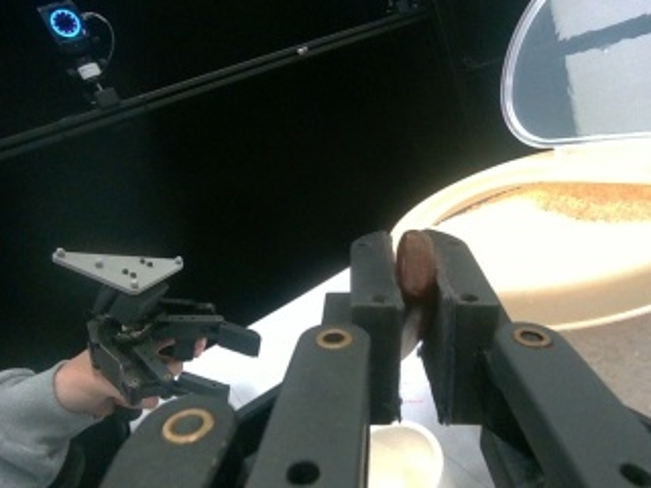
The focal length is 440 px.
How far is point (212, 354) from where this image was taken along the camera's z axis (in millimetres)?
573

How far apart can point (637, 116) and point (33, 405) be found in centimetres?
52.2

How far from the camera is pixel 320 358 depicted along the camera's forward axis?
0.219 ft

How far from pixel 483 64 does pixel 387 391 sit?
154.3 centimetres

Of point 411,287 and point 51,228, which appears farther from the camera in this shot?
point 51,228

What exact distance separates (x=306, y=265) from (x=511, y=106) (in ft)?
3.472

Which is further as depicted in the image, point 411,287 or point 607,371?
point 607,371

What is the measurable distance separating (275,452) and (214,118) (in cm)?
120.9

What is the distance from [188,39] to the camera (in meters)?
1.118

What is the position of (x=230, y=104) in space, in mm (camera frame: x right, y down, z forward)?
(-245, -366, 1186)

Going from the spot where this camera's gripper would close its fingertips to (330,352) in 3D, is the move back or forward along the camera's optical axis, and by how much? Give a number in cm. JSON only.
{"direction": "back", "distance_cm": 4.3}

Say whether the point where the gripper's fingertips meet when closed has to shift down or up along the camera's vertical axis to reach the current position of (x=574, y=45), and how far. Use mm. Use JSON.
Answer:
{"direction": "up", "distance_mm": 142}

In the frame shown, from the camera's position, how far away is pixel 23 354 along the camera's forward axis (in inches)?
42.26

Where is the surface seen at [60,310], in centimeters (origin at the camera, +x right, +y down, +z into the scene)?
(-61.8, 15.5, 109.2)

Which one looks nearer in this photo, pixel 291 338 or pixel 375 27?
pixel 291 338

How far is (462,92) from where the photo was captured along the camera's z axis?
147.8cm

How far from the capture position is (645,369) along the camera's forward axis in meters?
0.188

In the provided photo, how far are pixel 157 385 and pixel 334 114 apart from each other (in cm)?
110.4

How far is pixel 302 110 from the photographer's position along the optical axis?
4.188 feet

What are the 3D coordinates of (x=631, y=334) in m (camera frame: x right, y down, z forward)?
(0.134, 0.040, 0.181)

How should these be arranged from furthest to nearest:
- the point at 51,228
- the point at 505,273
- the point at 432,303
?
the point at 51,228, the point at 505,273, the point at 432,303

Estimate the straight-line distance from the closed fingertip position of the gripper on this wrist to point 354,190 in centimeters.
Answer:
129.6

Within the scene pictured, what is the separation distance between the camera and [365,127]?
54.00 inches

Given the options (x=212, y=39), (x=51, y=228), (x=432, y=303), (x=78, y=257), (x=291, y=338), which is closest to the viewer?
(x=432, y=303)

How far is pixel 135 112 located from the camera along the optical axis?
1089mm

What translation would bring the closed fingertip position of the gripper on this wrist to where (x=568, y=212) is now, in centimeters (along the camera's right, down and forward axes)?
(14.6, -2.8, 17.4)

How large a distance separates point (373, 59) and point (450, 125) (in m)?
0.366
